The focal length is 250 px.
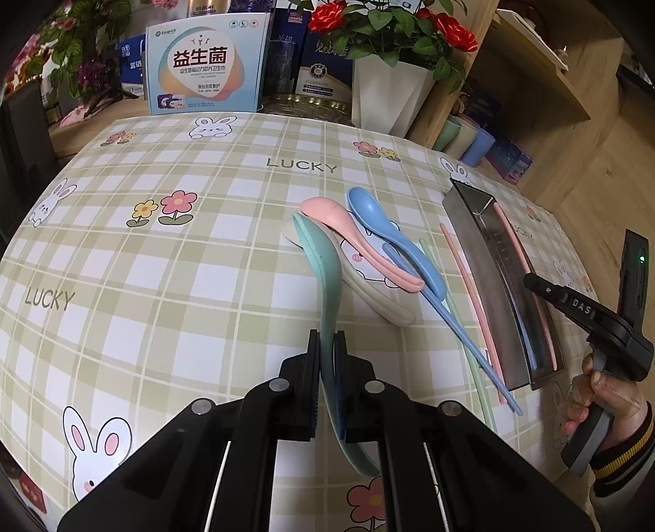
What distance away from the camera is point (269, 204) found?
0.821ft

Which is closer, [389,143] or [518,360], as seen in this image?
[518,360]

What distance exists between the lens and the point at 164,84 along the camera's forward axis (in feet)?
1.13

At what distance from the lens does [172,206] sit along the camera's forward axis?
221 mm

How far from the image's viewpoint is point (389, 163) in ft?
1.20

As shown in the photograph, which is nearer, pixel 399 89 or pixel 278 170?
pixel 278 170

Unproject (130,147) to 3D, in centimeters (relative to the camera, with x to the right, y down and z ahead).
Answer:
(-30.9, -19.8, 27.2)

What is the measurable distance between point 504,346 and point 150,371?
303 mm

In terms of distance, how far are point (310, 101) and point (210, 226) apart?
1.689 ft

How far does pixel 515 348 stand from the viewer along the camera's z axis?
17.6 cm

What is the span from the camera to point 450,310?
0.22 m

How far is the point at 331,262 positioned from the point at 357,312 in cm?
7.1

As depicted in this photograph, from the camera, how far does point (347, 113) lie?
1.754ft

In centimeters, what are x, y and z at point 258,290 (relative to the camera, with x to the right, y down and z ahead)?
(-5.3, 1.4, 19.3)

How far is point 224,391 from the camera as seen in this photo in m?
0.14

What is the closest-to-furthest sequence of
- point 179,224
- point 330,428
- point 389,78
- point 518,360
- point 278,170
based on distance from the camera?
point 330,428 < point 518,360 < point 179,224 < point 278,170 < point 389,78
